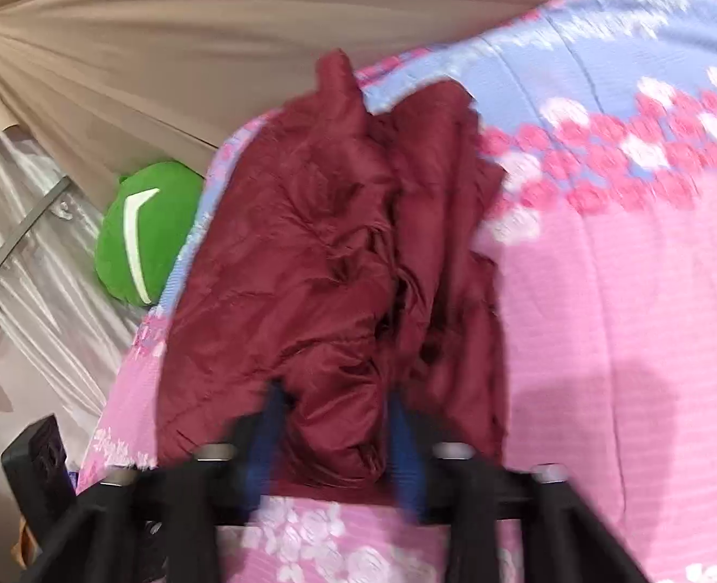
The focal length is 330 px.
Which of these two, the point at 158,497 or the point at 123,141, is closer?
the point at 158,497

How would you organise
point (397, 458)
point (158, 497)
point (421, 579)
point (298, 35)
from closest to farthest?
point (158, 497), point (397, 458), point (421, 579), point (298, 35)

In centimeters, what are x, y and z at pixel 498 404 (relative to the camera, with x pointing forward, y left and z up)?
(14.4, -6.8, -5.3)

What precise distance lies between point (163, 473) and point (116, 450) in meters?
0.553

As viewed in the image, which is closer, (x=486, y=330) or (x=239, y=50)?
(x=486, y=330)

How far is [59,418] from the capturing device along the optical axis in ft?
1.684

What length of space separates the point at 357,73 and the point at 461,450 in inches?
21.26

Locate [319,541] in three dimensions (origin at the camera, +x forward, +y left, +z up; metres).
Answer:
(0.152, 0.020, -0.143)

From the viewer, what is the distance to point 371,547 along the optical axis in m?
0.134

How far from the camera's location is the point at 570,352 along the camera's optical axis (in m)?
0.137

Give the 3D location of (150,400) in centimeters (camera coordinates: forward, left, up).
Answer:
(42.7, 32.2, -16.8)

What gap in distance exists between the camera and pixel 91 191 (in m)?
0.656

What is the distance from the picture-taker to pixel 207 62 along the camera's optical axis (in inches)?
16.95

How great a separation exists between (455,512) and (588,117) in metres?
0.278

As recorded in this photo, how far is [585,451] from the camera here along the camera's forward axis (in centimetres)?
10.7

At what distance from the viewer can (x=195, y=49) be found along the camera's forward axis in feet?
1.318

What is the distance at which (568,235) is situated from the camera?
172 mm

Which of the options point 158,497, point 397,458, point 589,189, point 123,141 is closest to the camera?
point 158,497

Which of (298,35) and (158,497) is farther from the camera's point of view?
(298,35)

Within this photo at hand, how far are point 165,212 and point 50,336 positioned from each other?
424 millimetres

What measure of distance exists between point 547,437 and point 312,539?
0.141 meters

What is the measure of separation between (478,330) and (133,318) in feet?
2.848

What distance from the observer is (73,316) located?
1.968ft
